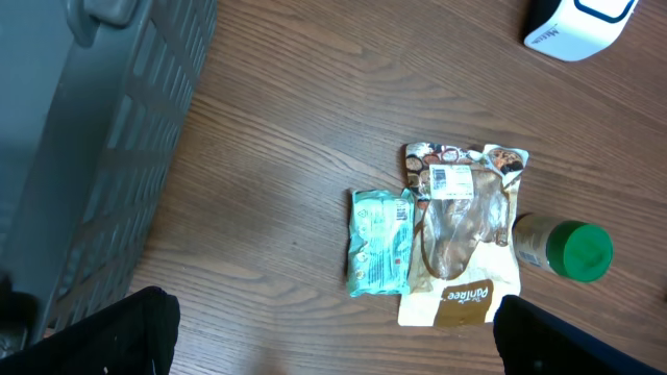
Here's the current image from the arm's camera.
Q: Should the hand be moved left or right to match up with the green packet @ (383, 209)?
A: right
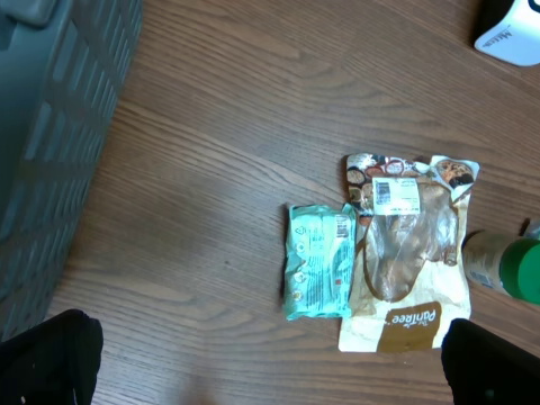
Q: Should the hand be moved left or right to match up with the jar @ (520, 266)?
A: right
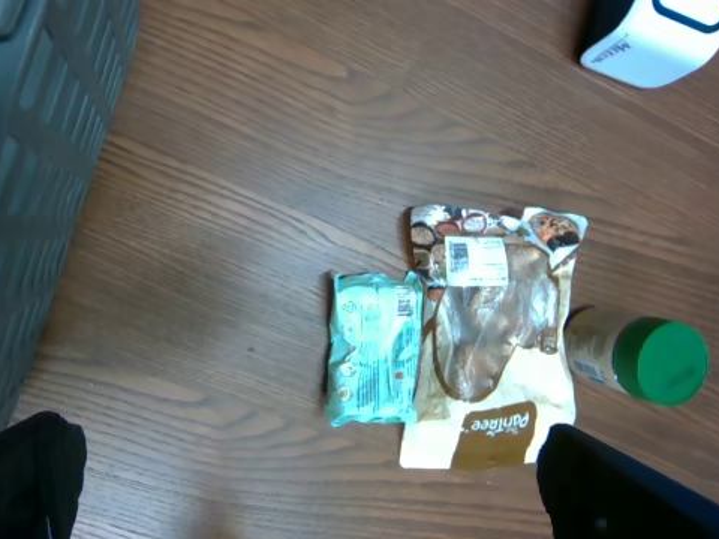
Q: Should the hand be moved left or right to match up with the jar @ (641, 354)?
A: right
